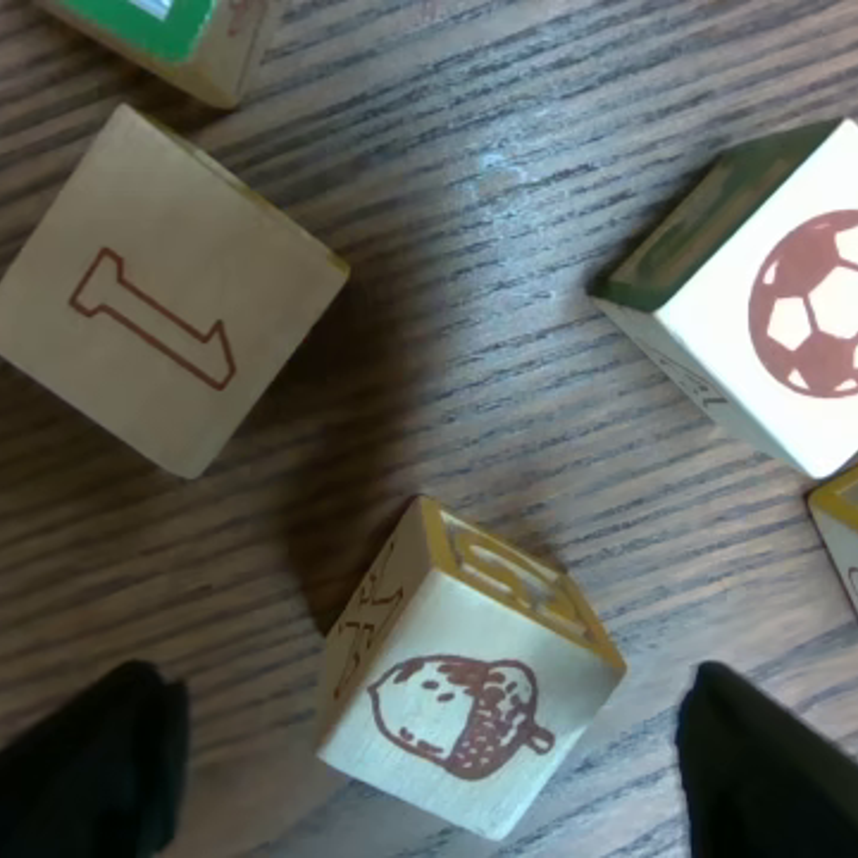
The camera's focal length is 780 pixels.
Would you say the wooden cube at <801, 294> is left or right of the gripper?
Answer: Right.
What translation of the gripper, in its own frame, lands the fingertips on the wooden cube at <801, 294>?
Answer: Right by 4.6 cm, up by 4.8 cm, forward by 1.5 cm.
